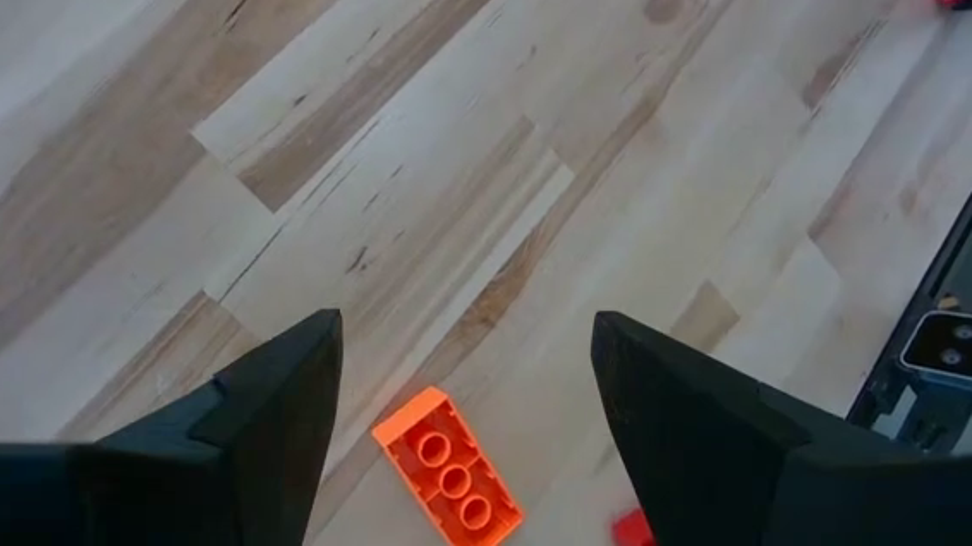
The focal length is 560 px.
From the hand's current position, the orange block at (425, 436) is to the left.
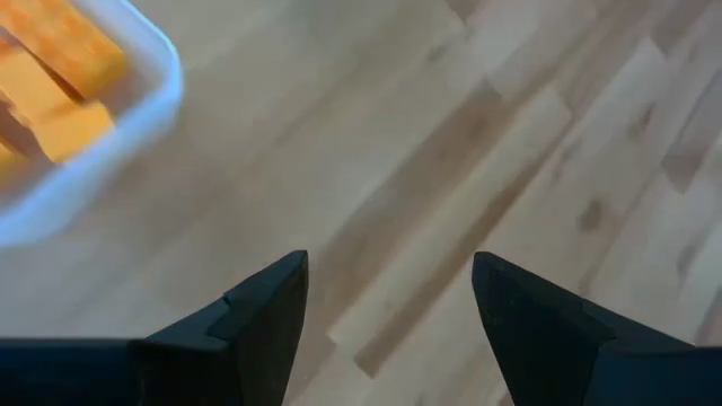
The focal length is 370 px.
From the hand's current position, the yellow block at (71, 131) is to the left.
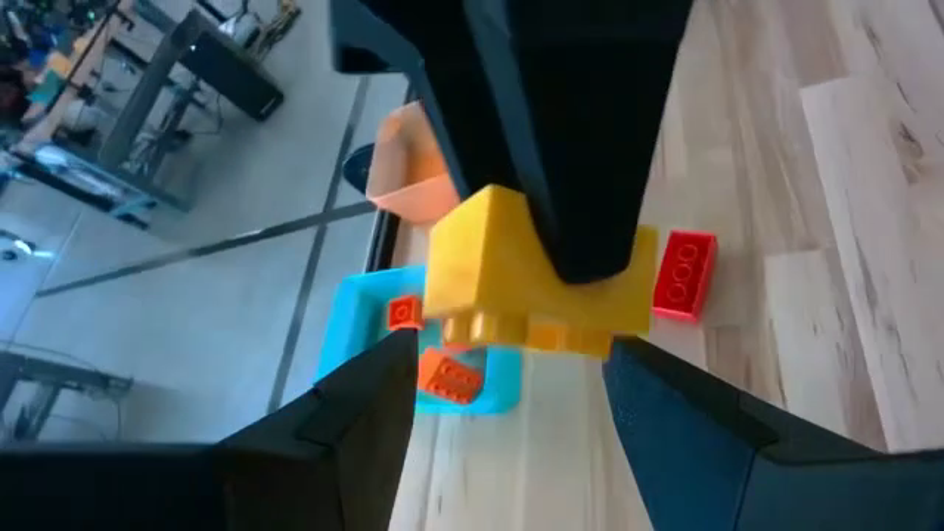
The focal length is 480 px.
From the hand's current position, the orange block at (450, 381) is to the left.
